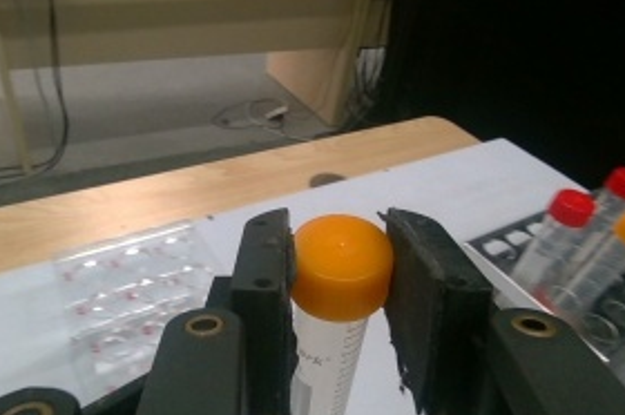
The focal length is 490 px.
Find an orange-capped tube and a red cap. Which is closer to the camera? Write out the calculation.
Orange-capped tube: at (342, 246), depth ~ 9.9 cm
Red cap: at (572, 206), depth ~ 24.9 cm
Depths: 9.9 < 24.9
Answer: orange-capped tube
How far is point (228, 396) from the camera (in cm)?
5.5
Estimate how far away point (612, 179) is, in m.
0.280
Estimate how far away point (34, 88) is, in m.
1.899
